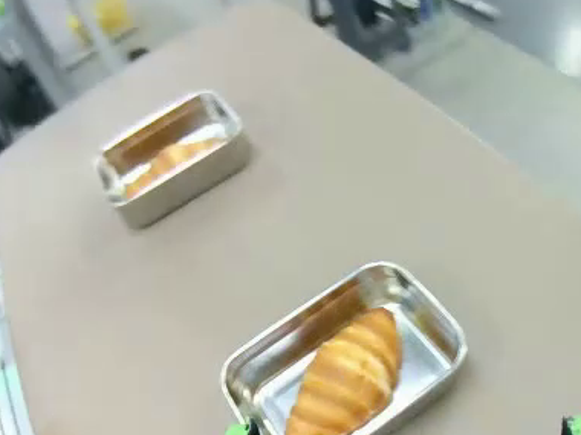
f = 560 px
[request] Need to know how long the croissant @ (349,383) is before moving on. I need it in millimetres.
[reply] Approx. 112 mm
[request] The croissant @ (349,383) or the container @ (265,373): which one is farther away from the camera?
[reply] The container
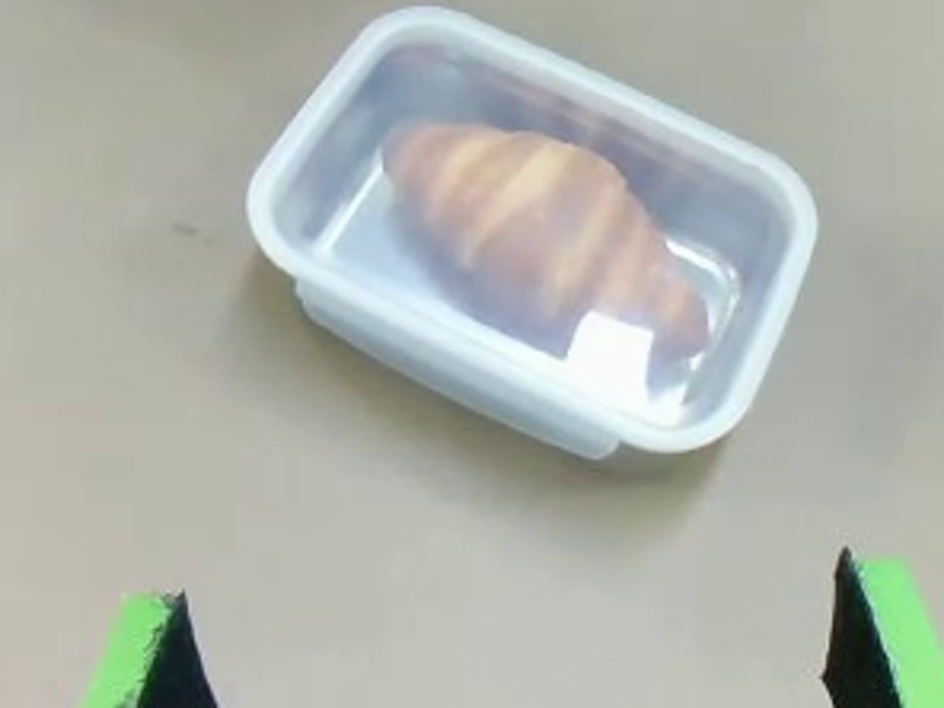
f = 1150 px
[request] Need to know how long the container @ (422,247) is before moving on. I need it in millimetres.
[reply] Approx. 206 mm
